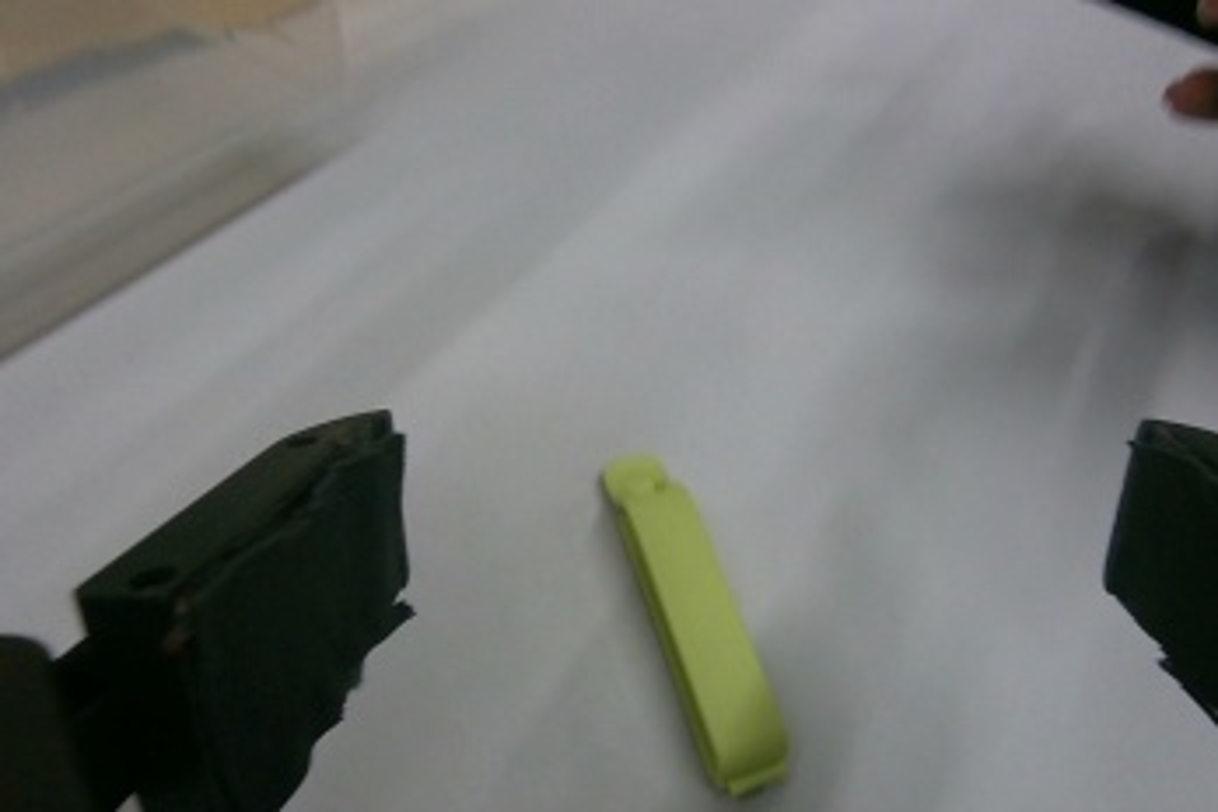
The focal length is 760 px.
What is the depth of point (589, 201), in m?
0.210
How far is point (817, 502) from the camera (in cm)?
16.5
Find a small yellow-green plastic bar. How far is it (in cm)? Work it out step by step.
Position in the image: (698, 621)
Opposite edges: (639, 455), (761, 790)
Size in pixels = √((761 - 639)² + (790 - 455)²) = 357 px
Physical size ≈ 6.8 cm
Distance = focal length × physical size / size in pixels = 760 × 6.8 / 357 = 14.5 cm
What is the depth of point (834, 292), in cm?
20.4
